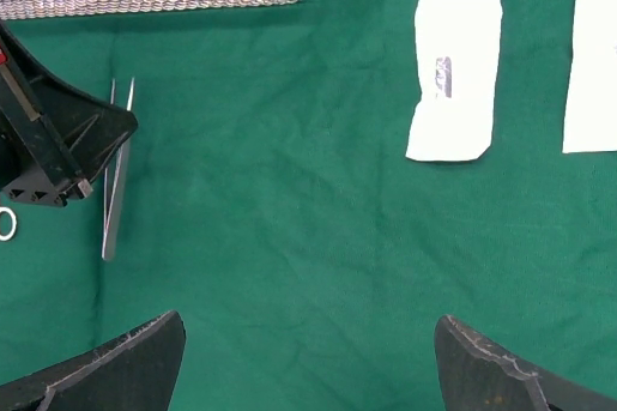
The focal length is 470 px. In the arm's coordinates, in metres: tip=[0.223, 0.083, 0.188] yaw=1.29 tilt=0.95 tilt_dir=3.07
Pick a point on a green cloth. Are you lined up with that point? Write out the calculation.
Green cloth: pixel (309, 253)
Spot straight below the gripper: (391, 305)
Gap right in the image ≈ -0.057 m
Gap up in the image ≈ 0.036 m
Image right, in the arm's axes = (cos(yaw), sin(yaw)) = (cos(1.29), sin(1.29)) = (0.277, 0.961)
Image up, in the arm's axes = (-sin(yaw), cos(yaw)) = (-0.961, 0.277)
Move = gap right × image right + gap up × image up = -0.057 × (0.277, 0.961) + 0.036 × (-0.961, 0.277) = (-0.050, -0.045) m
Goal = tip + move = (0.223, 0.083) + (-0.050, -0.045) = (0.173, 0.038) m
Length of the move = √((-0.050)² + (-0.045)²) = 0.067 m
Lined up (within 0.02 m)? 0.067 ≥ 0.02, so no
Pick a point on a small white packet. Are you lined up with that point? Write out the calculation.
Small white packet: pixel (459, 14)
Spot straight below the gripper: (391, 305)
Gap right in the image ≈ 0.045 m
Gap up in the image ≈ 0.186 m
Image right, in the arm's axes = (cos(yaw), sin(yaw)) = (cos(1.29), sin(1.29)) = (0.277, 0.961)
Image up, in the arm's axes = (-sin(yaw), cos(yaw)) = (-0.961, 0.277)
Move = gap right × image right + gap up × image up = 0.045 × (0.277, 0.961) + 0.186 × (-0.961, 0.277) = (-0.166, 0.095) m
Goal = tip + move = (0.223, 0.083) + (-0.166, 0.095) = (0.057, 0.178) m
Length of the move = √((-0.166)² + 0.095²) = 0.191 m
Lined up (within 0.02 m)? 0.191 ≥ 0.02, so no
